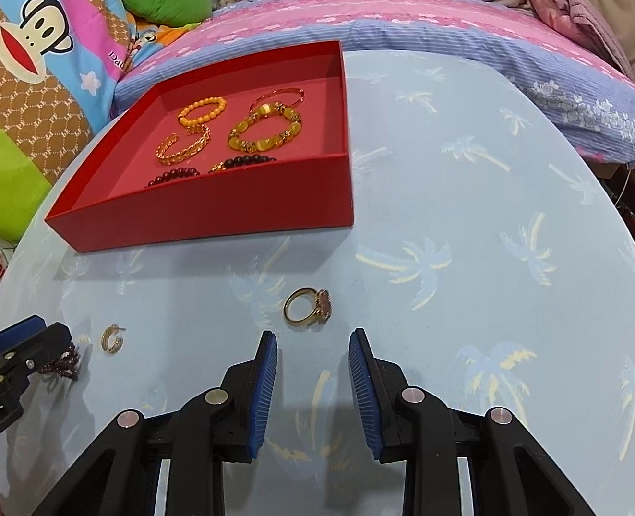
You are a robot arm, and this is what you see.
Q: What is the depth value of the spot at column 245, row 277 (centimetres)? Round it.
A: 16
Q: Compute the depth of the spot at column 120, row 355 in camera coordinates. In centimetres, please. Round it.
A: 15
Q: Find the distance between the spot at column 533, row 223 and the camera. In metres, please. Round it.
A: 0.15
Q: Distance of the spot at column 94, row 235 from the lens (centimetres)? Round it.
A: 18
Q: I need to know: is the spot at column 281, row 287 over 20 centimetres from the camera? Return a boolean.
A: False
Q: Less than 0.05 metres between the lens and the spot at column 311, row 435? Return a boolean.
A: False
